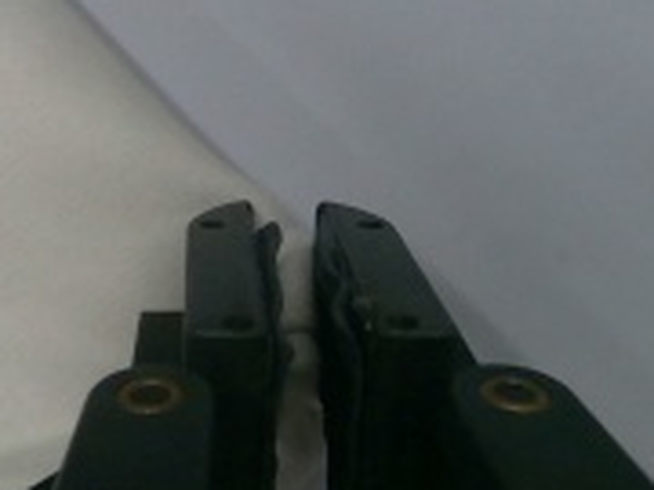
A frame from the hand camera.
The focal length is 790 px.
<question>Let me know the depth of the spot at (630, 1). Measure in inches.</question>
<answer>Roughly 5.2 in</answer>
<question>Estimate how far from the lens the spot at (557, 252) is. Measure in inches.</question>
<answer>Roughly 4.7 in</answer>
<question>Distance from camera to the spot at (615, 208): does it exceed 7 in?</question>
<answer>No</answer>
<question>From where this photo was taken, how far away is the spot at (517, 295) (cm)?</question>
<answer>Roughly 11.6 cm</answer>
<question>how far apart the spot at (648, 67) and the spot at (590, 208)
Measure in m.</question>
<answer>Roughly 0.026 m</answer>
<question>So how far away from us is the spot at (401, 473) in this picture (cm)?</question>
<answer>Roughly 8.1 cm</answer>
